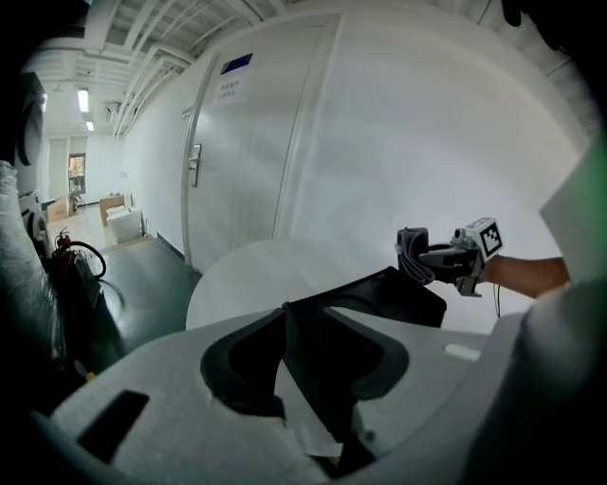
Q1. please estimate depth for the point at (202, 294)
Report lengths in centimeters.
A1. 21.0 centimetres, roughly.

Q2. how far behind the point at (344, 141), depth-wise, is the point at (179, 268), in centimeters?
A2. by 77.5 centimetres

Q3. Tell me the distance from the viewpoint to the point at (225, 217). Report lengths in centimeters.
A3. That's 90.5 centimetres.

Q4. please estimate depth for the point at (283, 209)
Report lengths in centimeters.
A4. The depth is 71.9 centimetres.

Q5. Find the depth of the point at (188, 283). Report lengths in centimeters.
A5. It's about 118.9 centimetres away.

Q6. I want to know how far the point at (363, 134) is from the camera. Report lengths in centimeters.
A6. I'd estimate 49.3 centimetres.

